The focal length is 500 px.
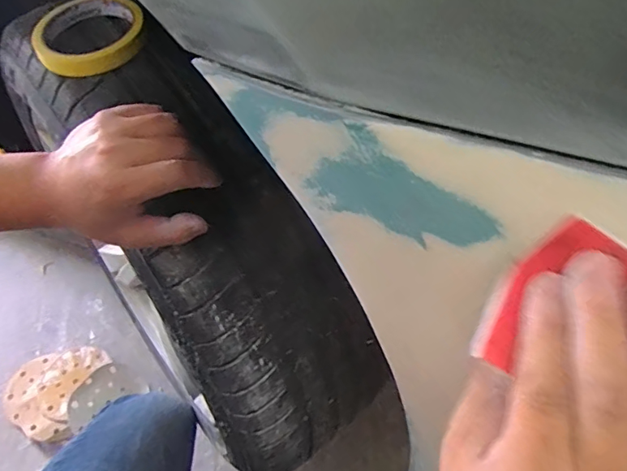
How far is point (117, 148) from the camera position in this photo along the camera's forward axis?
0.323m

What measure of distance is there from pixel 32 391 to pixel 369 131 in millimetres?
1044

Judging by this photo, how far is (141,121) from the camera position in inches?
13.28

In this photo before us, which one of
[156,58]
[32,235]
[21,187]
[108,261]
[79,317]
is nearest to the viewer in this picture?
[21,187]

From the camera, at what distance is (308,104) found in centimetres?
20.6

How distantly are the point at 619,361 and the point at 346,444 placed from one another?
0.805m

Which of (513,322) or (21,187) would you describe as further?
(21,187)

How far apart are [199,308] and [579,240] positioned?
0.926 feet

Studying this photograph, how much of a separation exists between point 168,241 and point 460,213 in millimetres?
224

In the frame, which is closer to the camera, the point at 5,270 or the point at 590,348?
the point at 590,348

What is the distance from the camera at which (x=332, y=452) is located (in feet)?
3.000

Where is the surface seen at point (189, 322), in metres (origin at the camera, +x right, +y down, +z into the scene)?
(-0.100, 0.070, 0.401)

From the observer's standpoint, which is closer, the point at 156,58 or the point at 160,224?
the point at 160,224

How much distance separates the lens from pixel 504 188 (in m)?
0.199

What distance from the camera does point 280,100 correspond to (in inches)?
8.41

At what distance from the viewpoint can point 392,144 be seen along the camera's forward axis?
0.198 metres

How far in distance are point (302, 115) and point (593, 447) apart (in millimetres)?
166

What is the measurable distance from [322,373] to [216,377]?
3.85 inches

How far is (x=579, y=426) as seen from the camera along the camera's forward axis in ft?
0.611

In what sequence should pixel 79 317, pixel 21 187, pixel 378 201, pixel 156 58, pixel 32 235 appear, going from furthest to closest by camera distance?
pixel 32 235
pixel 79 317
pixel 156 58
pixel 21 187
pixel 378 201

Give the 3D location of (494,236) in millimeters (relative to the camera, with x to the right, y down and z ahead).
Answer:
(75, 0, 210)

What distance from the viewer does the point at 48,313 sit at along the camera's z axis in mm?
1121

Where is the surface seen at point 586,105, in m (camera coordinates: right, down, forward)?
(0.096, -0.046, 0.177)
